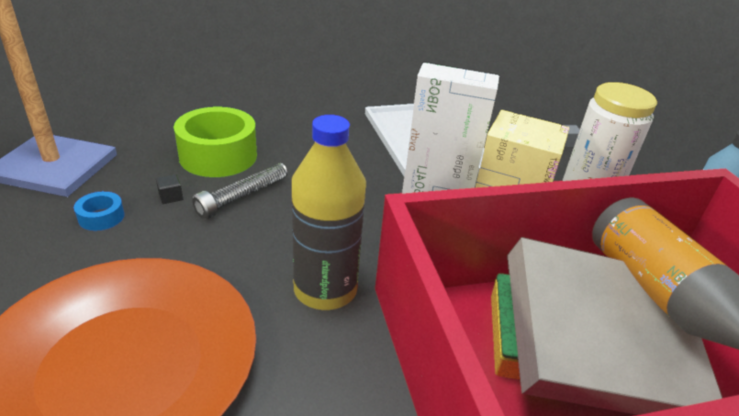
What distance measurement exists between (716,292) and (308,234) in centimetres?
33.8

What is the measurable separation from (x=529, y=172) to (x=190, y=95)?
1.842 ft

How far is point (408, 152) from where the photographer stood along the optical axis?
0.660 meters

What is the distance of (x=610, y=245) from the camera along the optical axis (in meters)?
0.527

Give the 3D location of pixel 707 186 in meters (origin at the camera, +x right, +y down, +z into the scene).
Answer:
(0.357, -0.022, 0.574)

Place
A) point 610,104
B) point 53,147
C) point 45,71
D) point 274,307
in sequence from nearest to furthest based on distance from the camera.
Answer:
point 274,307 < point 610,104 < point 53,147 < point 45,71

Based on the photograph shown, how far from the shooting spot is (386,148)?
0.799 metres

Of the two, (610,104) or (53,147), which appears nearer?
(610,104)

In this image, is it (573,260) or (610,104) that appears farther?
(610,104)

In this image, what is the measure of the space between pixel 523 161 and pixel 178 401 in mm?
412

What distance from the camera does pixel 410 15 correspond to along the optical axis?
1304 millimetres

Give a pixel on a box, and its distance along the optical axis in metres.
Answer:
(448,128), 0.629 metres

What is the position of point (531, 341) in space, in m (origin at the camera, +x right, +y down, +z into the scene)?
(0.130, 0.107, 0.435)

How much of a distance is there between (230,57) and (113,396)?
0.721 metres

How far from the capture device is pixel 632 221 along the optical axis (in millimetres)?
515

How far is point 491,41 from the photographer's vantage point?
3.937 ft

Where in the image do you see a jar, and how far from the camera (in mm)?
(611, 132), 641 mm

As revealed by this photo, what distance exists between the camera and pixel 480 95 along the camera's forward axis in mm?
597

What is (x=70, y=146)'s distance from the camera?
2.347ft

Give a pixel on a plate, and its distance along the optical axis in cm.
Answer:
(111, 359), 47.3 cm
